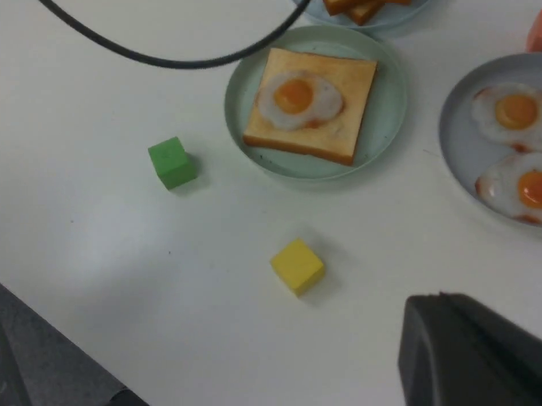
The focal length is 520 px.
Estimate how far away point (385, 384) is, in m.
0.445
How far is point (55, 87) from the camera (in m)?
0.637
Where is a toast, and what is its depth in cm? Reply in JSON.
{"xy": [326, 141], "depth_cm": 51.9}
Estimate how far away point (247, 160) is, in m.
0.552
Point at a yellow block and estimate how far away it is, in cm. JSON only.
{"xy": [298, 266], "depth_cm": 46.3}
